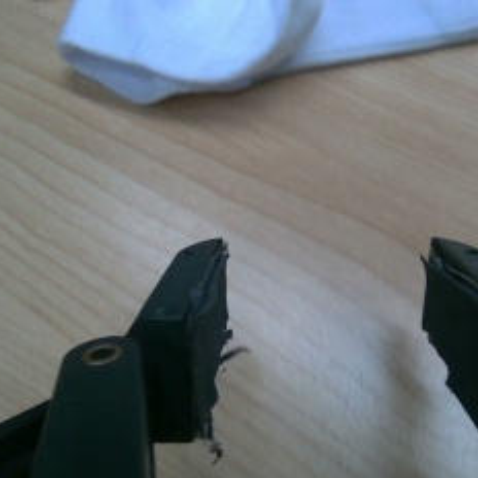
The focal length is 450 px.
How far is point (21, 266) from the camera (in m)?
0.15
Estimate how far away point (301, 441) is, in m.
0.12
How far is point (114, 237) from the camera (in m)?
0.15
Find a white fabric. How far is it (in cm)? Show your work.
Position in the image: (161, 48)
Edges: (60, 51), (419, 51)
Size in pixels = 419 − 60 = 359 px
Physical size ≈ 14.4 cm
Depth = focal length × physical size / size in pixels = 450 × 14.4 / 359 = 18.1 cm
